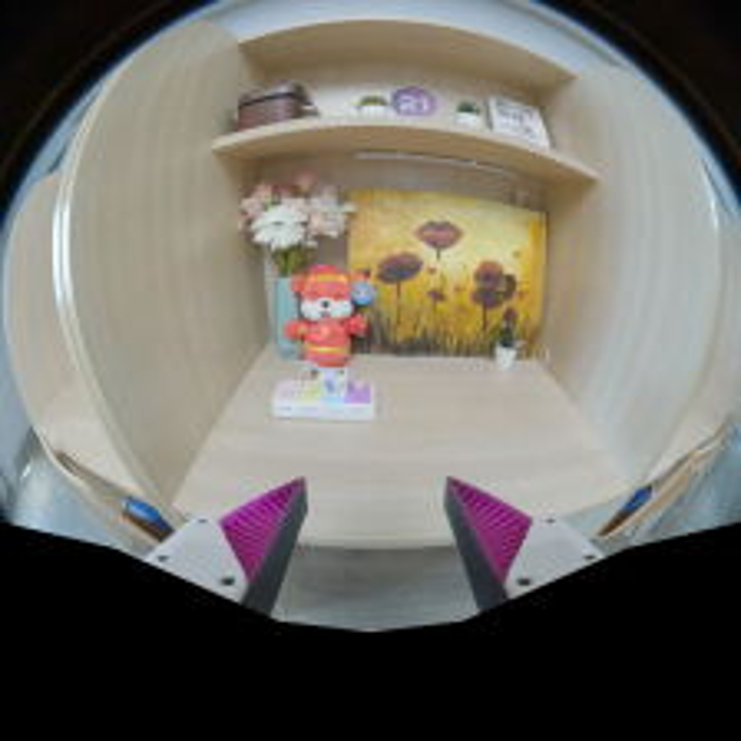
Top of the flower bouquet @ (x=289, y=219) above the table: 41.5 cm
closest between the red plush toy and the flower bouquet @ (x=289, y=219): the flower bouquet
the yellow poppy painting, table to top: 38.0 cm
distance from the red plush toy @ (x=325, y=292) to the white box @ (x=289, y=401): 24.5 cm
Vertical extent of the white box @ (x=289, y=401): 3.9 cm
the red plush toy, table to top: 21.0 cm
